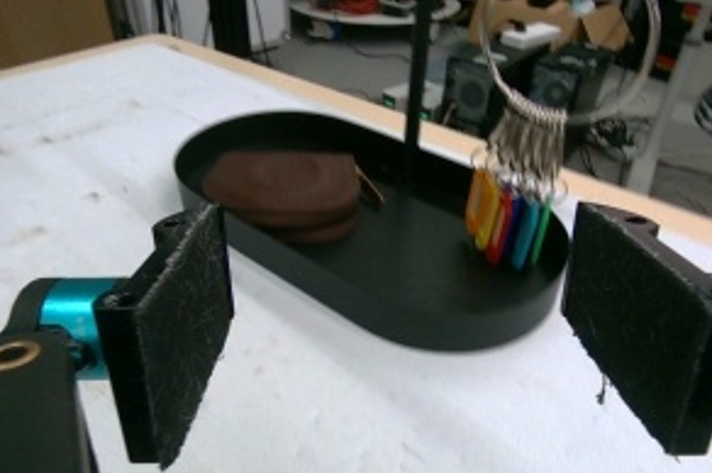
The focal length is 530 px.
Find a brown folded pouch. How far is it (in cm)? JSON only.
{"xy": [284, 193], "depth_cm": 35.4}
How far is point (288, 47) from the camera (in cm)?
268.5
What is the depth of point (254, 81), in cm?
59.2
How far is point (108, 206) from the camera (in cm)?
39.0
